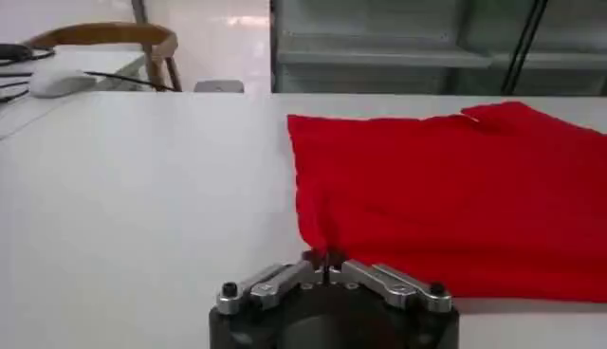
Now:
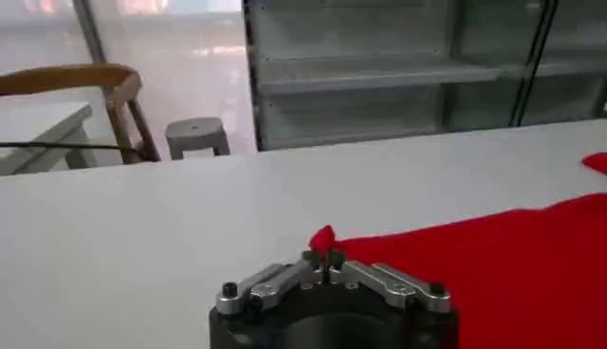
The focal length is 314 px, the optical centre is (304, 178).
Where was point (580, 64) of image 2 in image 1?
[570, 62]
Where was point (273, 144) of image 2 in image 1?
hidden
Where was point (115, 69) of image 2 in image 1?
[156, 29]
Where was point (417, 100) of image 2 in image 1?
[421, 82]
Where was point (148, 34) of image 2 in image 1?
[186, 1]
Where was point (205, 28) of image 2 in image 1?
[236, 0]
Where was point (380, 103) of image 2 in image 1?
[386, 82]
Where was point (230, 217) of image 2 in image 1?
[245, 121]
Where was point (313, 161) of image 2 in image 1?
[302, 101]
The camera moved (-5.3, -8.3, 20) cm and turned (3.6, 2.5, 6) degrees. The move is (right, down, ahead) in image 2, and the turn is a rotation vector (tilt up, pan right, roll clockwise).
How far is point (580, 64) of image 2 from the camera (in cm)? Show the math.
In image 1: (570, 62)
Lens distortion: small
Without the rotation = (570, 62) rotated by (-3.6, -2.5, -6) degrees = (530, 63)
Parallax in x = 530 - 580 = -50 px
Pixels from centre = 530 - 304 = 226 px
Depth = (focal length * move right - pixels from centre * move ahead) / parallax = (314 * (-5.3) - 226 * 20) / (-50) = (-1664.2 - 4520) / (-50) = -6184.2 / (-50) = 123.7 cm
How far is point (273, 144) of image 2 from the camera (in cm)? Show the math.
In image 1: hidden, so can't triangulate
Depth by eye ~ 151.0 cm
